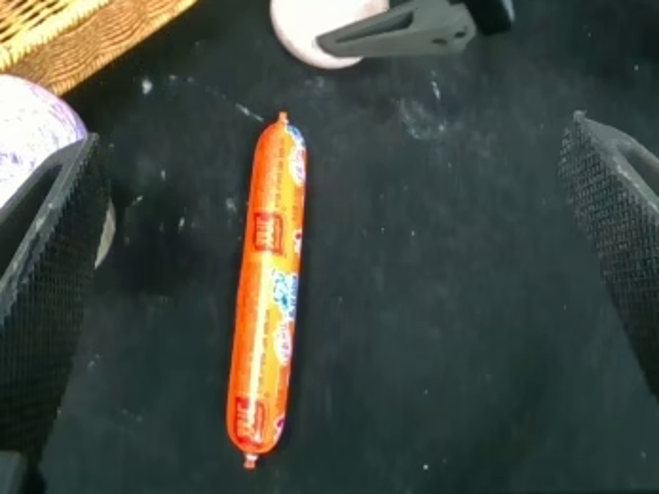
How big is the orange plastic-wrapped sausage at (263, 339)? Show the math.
Physical size ~ 17.7 cm
Opposite edges: (250, 468), (286, 115)
Apparent size = sqrt((286 - 250)**2 + (468 - 115)**2) = 355 px
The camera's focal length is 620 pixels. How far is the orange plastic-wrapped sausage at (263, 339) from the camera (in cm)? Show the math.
Distance = focal length * physical size / apparent size = 620 * 17.7 / 355 = 30.9 cm
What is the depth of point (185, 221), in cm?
32.8
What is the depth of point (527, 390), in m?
0.342
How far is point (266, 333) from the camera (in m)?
0.295
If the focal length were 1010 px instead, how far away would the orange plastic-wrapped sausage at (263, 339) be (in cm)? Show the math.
Distance = focal length * physical size / apparent size = 1010 * 17.7 / 355 = 50.4 cm
